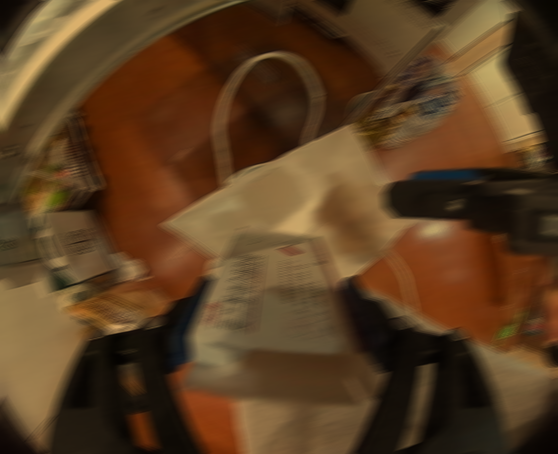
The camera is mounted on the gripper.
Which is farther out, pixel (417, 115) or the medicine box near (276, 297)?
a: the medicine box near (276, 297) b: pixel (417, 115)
b
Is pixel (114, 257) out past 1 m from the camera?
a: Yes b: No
b
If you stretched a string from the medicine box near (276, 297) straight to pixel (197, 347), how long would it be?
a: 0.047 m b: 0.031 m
a
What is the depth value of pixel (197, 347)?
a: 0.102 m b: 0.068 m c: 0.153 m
b
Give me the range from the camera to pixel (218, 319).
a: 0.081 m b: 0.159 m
a
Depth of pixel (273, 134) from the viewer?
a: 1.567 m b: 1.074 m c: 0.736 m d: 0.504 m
c
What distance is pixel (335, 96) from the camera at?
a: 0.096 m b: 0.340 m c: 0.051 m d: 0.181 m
b
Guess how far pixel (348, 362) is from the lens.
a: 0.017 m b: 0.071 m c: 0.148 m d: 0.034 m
b
